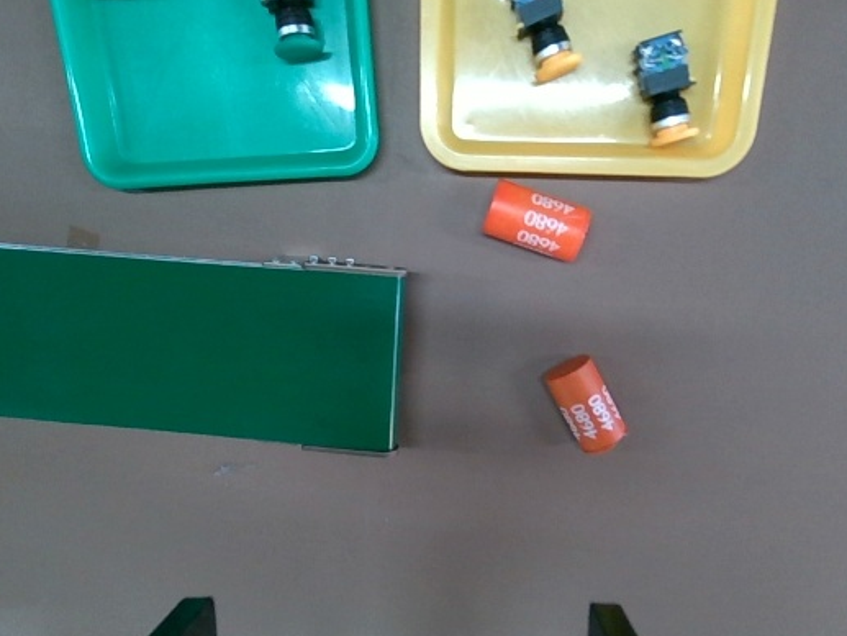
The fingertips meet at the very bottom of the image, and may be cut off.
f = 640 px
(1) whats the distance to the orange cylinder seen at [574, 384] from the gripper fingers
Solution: 410 mm
